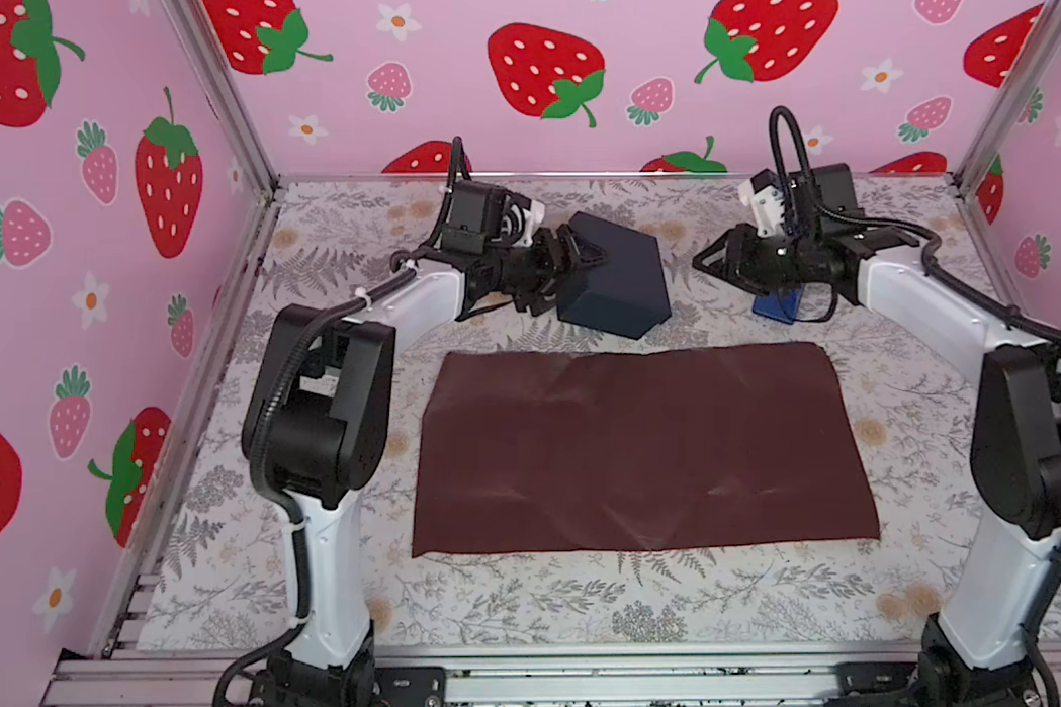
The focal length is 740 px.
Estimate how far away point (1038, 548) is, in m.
0.54
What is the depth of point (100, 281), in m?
0.85
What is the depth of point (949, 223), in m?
1.19
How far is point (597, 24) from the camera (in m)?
1.06
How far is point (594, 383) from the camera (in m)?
1.01
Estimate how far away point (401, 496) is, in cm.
90.2
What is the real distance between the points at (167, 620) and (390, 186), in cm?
68.1
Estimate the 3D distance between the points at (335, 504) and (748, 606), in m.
0.50
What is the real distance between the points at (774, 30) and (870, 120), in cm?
24.5
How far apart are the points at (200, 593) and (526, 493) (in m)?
0.38
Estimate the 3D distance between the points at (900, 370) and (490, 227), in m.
0.60
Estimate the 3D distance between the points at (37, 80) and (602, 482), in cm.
76.4
